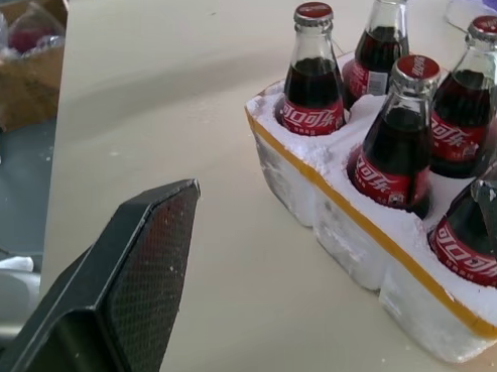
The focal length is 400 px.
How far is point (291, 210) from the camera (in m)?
0.369
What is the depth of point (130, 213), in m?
0.076
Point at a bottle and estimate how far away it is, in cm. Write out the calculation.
Position in the image: (464, 104)
Edges: (450, 177), (483, 16)
Size in pixels = sqrt((483 - 450)**2 + (177 - 16)**2) = 164 px
True size ~ 11.4 cm
Depth = focal length * true size / size in pixels = 400 * 11.4 / 164 = 27.8 cm
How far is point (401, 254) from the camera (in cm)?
24.2
